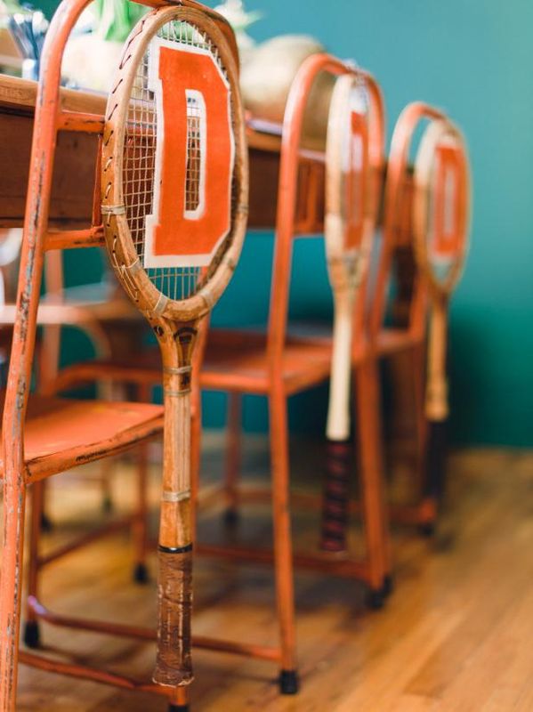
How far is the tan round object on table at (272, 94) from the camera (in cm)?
237.2
